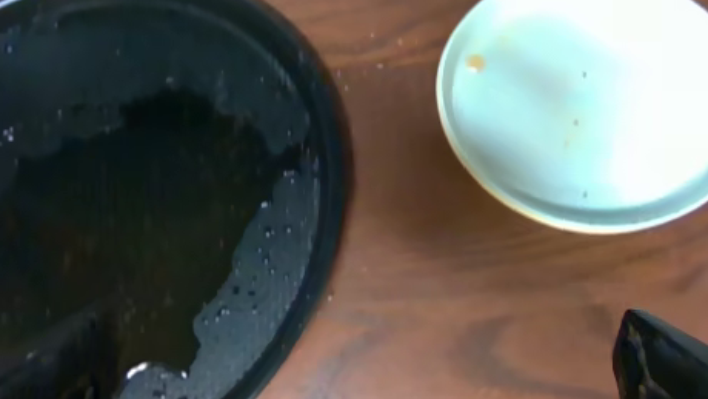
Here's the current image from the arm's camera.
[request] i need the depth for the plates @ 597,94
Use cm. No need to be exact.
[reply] Somewhere near 33 cm.
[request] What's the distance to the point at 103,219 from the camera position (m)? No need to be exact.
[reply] 0.33 m.
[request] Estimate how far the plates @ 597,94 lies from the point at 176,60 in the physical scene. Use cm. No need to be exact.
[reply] Roughly 30 cm.
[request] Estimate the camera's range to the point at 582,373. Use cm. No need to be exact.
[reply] 28 cm, roughly.
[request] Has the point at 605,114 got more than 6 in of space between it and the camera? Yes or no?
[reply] yes
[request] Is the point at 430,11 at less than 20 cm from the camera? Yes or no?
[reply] no
